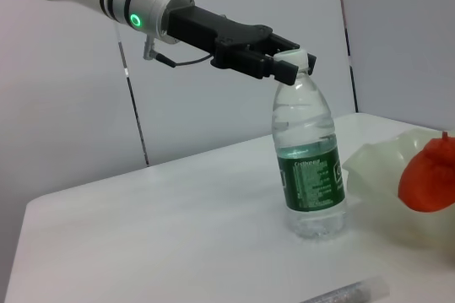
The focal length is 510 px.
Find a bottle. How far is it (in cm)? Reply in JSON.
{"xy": [302, 122], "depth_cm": 47.7}
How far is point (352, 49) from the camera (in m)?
0.957
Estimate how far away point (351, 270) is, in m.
0.435
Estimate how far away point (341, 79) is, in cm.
97.5
